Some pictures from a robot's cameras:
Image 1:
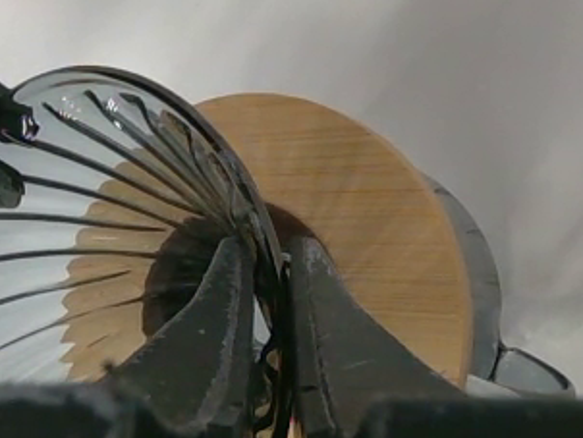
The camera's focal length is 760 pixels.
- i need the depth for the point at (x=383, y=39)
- 299 millimetres
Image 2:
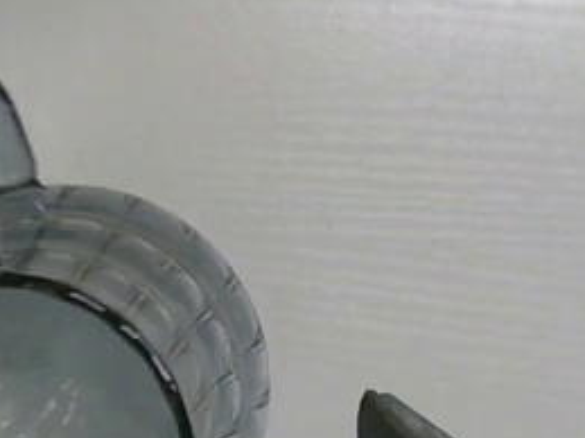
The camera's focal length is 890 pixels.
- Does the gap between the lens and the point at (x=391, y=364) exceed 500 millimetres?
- No
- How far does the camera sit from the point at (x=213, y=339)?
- 223 millimetres
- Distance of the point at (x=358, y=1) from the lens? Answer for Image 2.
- 258 millimetres
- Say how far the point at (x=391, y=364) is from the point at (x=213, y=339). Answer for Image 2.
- 63 millimetres
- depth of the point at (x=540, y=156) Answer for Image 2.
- 262 millimetres
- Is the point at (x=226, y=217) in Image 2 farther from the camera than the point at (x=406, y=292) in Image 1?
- Yes
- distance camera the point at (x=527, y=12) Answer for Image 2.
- 261 millimetres
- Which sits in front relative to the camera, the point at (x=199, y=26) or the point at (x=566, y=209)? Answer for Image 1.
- The point at (x=566, y=209)
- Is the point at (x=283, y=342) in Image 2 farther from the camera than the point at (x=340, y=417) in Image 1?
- Yes
